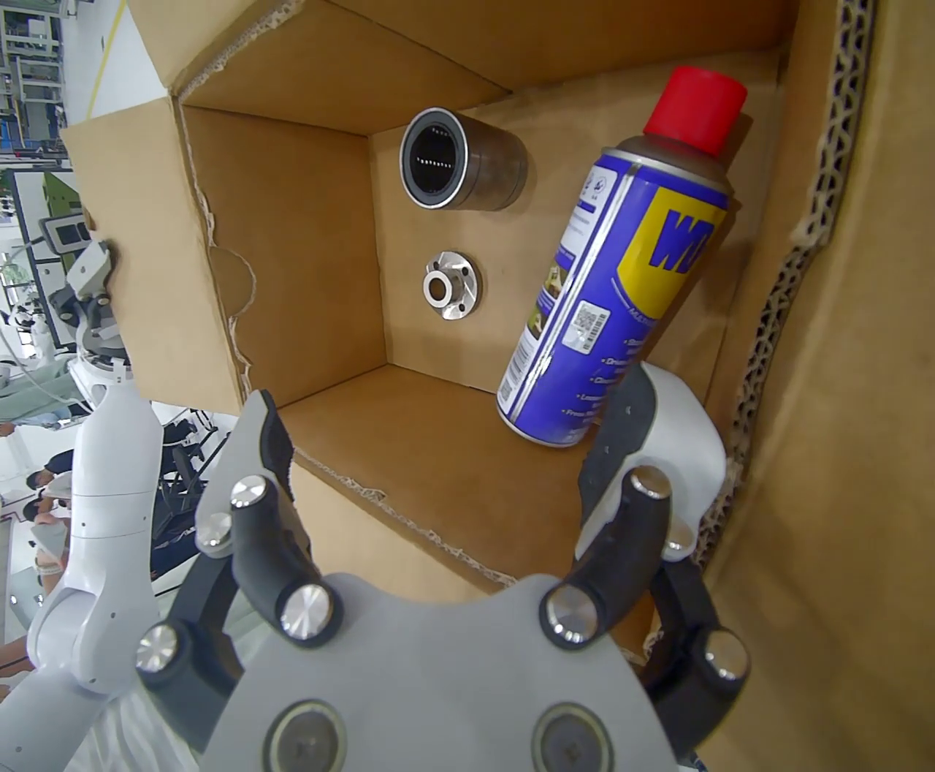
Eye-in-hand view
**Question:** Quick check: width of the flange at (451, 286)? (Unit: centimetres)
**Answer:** It's about 4.3 cm across.

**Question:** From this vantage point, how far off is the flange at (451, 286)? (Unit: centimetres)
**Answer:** Roughly 23.5 cm from the viewpoint.

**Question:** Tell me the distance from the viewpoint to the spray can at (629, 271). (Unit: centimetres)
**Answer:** It's 13.4 cm away.

